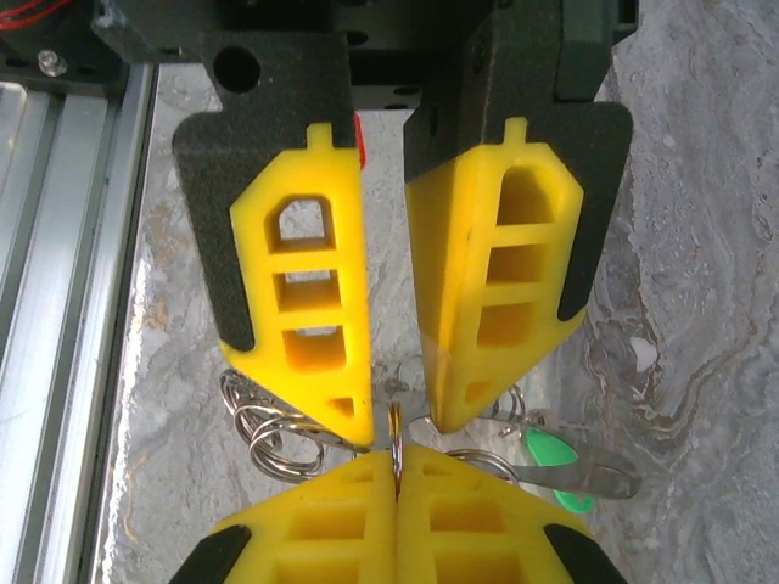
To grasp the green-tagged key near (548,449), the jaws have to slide right.
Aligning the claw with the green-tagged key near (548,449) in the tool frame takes 3.1 inches to the right and 3.9 inches down.
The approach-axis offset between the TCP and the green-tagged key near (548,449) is 4.4 inches.
